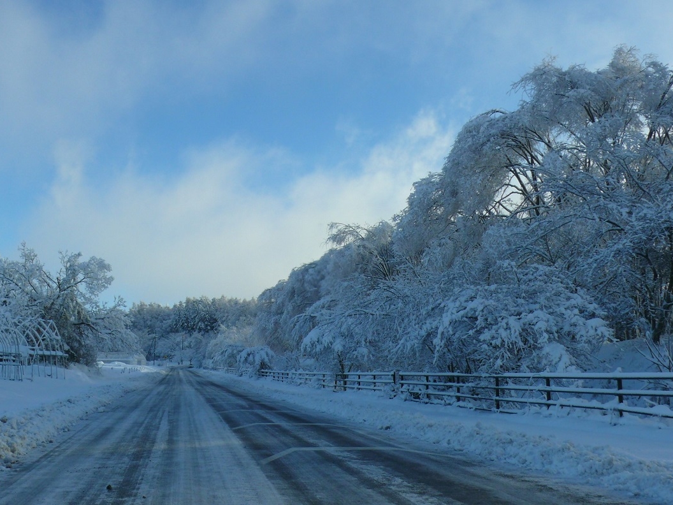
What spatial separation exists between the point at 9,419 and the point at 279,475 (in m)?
8.68

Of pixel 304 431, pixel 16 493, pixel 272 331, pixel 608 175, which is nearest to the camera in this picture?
pixel 16 493

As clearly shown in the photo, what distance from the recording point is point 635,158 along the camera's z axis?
741 inches

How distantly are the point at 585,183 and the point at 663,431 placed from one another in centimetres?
1086

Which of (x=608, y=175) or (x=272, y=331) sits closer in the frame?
(x=608, y=175)

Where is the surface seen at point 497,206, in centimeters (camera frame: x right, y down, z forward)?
(825, -237, 2759)

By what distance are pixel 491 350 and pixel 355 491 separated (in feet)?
34.0

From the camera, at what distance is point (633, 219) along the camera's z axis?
54.7ft

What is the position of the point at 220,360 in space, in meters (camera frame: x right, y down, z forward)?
(-15.77, 14.73, 72.52)

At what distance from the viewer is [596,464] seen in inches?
301

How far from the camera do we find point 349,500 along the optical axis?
618cm

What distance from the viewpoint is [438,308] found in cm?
1884

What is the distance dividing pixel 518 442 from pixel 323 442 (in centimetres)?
378

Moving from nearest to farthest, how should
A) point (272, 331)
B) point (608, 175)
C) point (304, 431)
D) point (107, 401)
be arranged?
point (304, 431)
point (608, 175)
point (107, 401)
point (272, 331)

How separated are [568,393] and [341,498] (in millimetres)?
13212

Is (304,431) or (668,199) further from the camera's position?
(668,199)

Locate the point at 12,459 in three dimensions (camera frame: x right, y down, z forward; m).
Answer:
(-5.39, 3.44, 8.78)

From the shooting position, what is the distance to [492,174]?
26.2 metres

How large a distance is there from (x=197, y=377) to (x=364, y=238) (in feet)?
119

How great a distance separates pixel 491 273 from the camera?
1911 centimetres

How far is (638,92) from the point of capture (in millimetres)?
23539

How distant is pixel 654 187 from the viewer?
18.1 metres

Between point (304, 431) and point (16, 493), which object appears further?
point (304, 431)
